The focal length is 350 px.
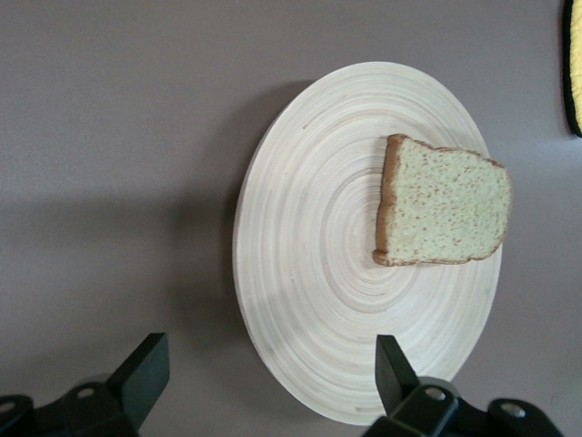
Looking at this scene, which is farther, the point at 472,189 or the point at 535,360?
the point at 535,360

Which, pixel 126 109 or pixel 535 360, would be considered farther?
pixel 535 360

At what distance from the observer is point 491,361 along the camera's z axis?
0.455 m

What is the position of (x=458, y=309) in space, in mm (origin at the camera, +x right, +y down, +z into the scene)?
(171, 90, 364)

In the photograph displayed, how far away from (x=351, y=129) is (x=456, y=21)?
0.228m

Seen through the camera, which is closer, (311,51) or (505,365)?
(311,51)

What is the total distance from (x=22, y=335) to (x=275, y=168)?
18.2 cm

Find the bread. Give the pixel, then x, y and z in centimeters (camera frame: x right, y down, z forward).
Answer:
(443, 201), at (14.0, -1.9, 33.0)

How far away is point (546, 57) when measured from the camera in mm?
504

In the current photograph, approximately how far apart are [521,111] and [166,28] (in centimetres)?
46.2

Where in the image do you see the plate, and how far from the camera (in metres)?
[319,301], 0.291 metres

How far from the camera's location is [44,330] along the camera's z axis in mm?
206

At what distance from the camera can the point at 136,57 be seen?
228mm

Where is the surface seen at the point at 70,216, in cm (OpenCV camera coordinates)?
(-13.5, -0.4, 21.2)

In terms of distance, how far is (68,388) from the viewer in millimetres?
213

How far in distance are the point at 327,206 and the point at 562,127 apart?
0.473m

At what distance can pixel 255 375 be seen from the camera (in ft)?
0.924

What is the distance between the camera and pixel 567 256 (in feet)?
1.830

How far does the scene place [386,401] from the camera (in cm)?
13.2
